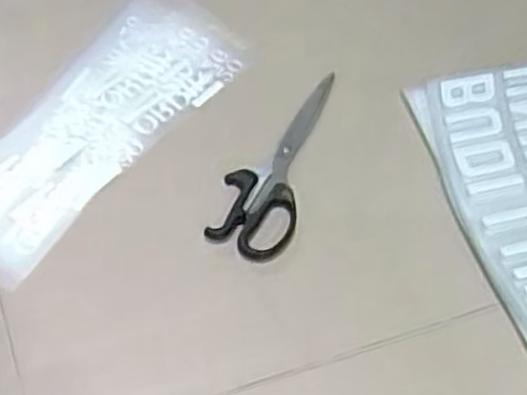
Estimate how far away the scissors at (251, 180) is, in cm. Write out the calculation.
Opposite edges: (328, 73), (257, 262)
True size across the line of sight: about 16.4 cm
Size in pixels = sqrt((328 - 257)^2 + (262 - 73)^2) = 202 px
Focal length: about 750 px
Depth = focal length * true size / size in pixels = 750 * 16.4 / 202 = 60.9 cm
